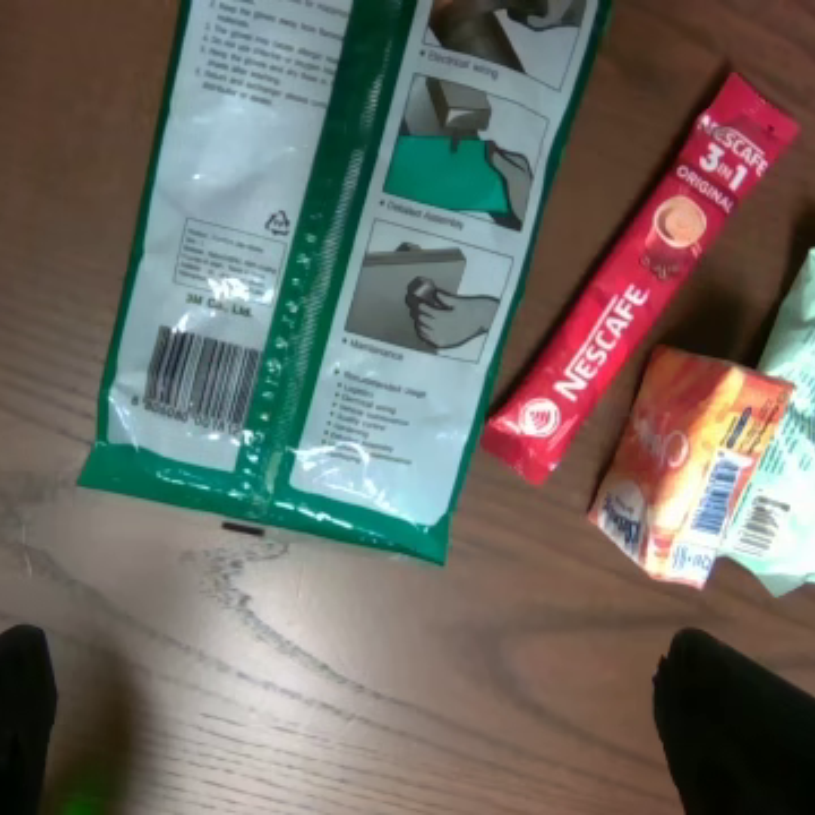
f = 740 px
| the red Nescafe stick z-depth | 10in. |
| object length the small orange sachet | 3in. |
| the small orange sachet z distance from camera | 9in. |
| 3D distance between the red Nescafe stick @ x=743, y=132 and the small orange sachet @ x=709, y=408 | 4in. |
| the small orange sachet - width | 2in. |
